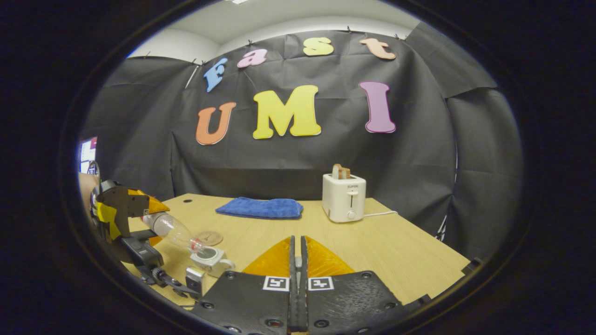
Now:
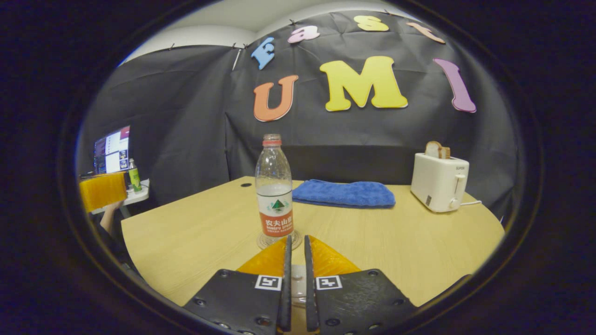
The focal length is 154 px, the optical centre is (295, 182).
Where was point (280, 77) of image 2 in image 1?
[221, 103]
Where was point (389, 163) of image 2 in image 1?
[304, 182]
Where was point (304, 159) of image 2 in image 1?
[234, 180]
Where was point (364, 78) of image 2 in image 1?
[288, 108]
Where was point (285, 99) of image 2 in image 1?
[222, 125]
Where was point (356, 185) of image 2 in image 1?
[272, 202]
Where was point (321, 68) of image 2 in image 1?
[255, 97]
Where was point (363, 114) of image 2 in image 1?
[282, 142]
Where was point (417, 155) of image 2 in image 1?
[324, 176]
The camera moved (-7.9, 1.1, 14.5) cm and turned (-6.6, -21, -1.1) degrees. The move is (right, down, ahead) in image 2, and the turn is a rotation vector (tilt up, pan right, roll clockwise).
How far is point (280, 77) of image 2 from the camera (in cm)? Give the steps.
In image 1: (221, 103)
Lens distortion: too large to triangulate
Depth ≈ 73.1 cm
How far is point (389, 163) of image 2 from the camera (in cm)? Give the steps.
In image 1: (304, 182)
Lens distortion: too large to triangulate
Depth ≈ 56.4 cm
